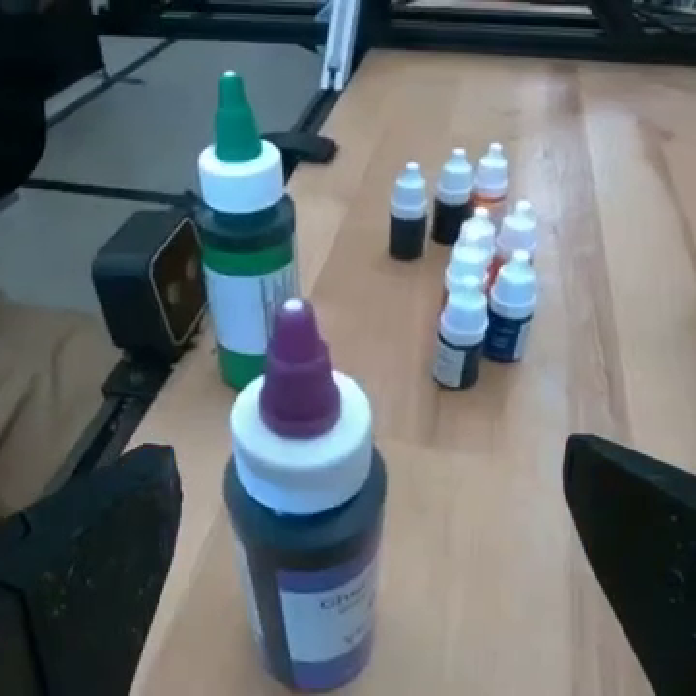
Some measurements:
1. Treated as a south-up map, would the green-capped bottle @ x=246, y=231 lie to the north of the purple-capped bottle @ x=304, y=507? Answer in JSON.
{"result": "no"}
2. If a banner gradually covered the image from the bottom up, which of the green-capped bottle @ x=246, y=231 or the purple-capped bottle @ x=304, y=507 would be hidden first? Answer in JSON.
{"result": "the purple-capped bottle"}
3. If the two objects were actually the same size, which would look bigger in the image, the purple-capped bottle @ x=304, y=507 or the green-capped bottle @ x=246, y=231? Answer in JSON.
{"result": "the purple-capped bottle"}
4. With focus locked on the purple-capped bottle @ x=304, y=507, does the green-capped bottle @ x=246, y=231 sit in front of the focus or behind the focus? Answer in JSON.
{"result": "behind the focus"}
